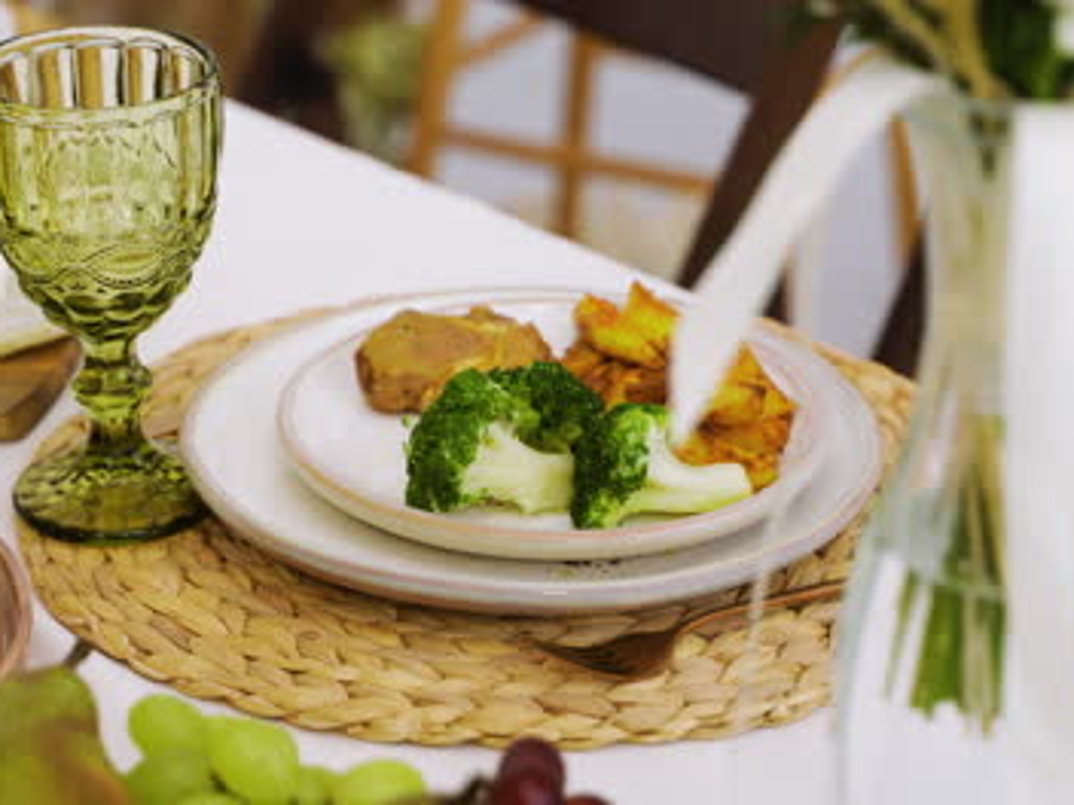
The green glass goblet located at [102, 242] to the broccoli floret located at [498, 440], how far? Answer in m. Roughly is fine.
roughly 0.16 m

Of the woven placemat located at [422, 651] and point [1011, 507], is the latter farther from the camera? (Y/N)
N

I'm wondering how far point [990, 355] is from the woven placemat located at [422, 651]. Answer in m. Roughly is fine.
roughly 0.27 m

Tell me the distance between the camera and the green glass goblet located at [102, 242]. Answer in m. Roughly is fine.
roughly 1.08 m

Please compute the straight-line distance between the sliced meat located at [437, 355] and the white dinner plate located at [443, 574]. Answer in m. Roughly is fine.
roughly 0.14 m

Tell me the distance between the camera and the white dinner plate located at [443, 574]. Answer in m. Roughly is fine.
roughly 1.02 m

